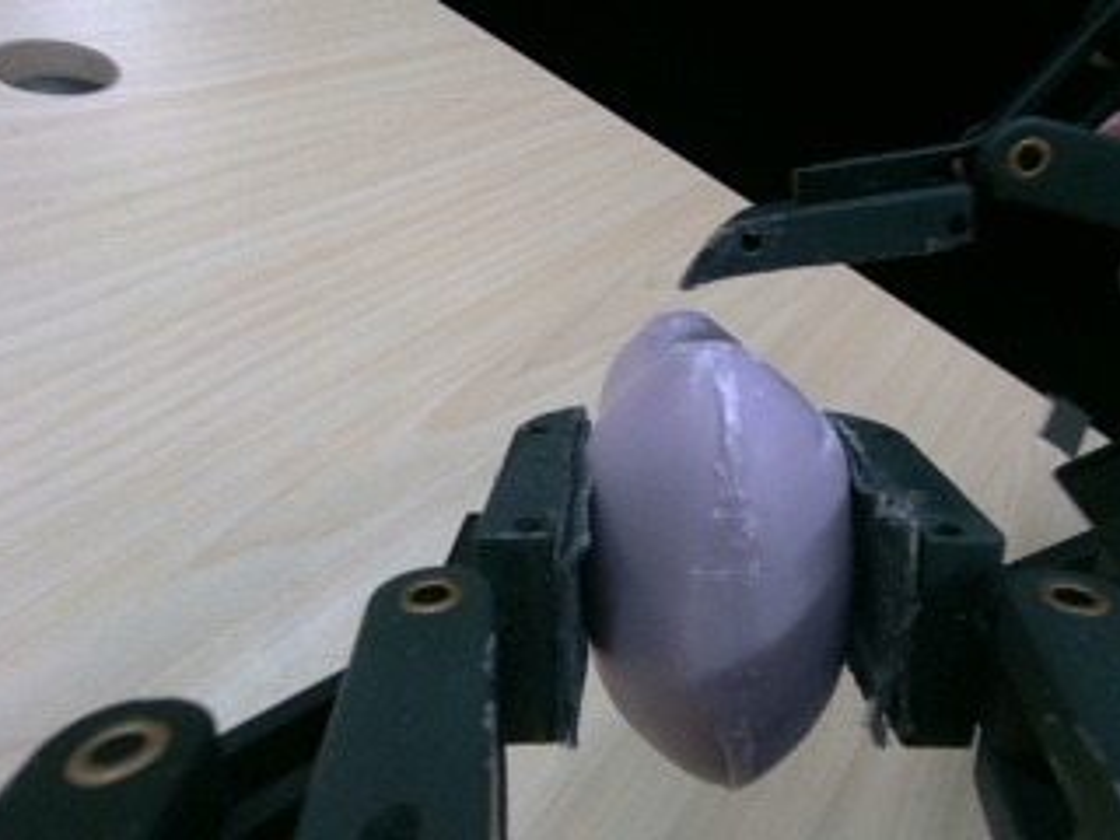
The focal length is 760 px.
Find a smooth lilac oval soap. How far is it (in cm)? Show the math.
Pixel: (719, 568)
Edge pixels: (713, 782), (725, 334)
Span in pixels = √((725 - 713)² + (782 - 334)²) = 448 px
True span ≈ 4.9 cm
Distance from the camera = focal length × true span / span in pixels = 760 × 4.9 / 448 = 8.3 cm
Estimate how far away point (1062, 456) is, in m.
0.39
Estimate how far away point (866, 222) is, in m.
0.11
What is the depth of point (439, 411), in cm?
28.5
